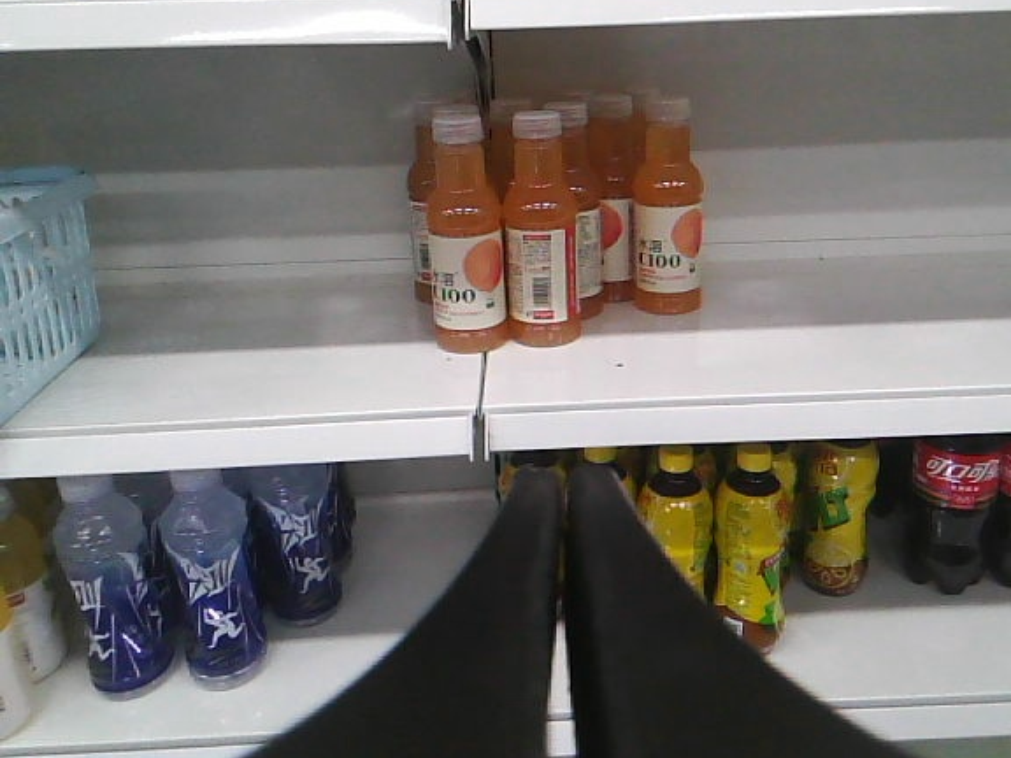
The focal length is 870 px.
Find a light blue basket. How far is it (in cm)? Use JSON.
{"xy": [48, 299], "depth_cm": 69.4}
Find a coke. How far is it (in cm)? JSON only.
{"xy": [953, 465], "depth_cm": 83.3}
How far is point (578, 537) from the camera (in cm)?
9.7
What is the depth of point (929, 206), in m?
0.958
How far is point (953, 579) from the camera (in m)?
0.871
